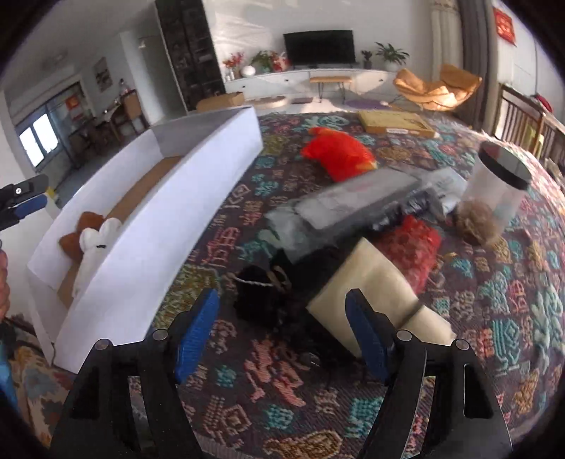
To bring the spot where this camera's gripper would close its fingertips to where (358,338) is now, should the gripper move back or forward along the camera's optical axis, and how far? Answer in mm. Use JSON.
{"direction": "back", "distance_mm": 43}

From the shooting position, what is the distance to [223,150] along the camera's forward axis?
0.306 meters

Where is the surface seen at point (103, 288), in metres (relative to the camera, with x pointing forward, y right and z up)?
(0.147, -0.161, -0.051)

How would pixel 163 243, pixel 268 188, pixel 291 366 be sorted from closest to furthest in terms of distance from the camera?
pixel 291 366 → pixel 163 243 → pixel 268 188

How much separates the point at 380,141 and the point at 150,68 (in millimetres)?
4729

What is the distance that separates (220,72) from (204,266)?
321.7 centimetres

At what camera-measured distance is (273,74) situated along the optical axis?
2.294 metres

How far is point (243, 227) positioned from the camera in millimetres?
274

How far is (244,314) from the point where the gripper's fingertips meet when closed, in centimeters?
6.7

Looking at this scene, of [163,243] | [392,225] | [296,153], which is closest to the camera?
[392,225]

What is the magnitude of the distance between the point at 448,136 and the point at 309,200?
46.6cm

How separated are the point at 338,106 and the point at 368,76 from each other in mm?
677

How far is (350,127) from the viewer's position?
0.437 metres

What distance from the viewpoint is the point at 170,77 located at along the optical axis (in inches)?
116.60

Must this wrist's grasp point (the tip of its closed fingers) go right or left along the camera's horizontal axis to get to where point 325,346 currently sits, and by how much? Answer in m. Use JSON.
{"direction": "right", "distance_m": 0.033}

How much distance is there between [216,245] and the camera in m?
0.261

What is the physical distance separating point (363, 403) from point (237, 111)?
46.3 centimetres

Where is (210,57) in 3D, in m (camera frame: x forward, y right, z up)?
(2.220, -0.982, 2.494)

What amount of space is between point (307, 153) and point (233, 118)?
136 millimetres

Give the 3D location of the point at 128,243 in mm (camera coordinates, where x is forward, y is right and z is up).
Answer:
(177, -149, -10)

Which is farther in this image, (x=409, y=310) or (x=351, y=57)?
(x=351, y=57)

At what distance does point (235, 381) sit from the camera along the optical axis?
0.153m

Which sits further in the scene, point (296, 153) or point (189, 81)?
point (189, 81)

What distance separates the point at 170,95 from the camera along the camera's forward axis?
3.255 metres

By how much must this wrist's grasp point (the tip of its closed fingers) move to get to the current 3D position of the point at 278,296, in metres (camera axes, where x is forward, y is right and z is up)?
(0.041, -0.002, -0.014)

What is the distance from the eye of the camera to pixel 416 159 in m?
0.321

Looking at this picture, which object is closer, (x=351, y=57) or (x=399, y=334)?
(x=399, y=334)
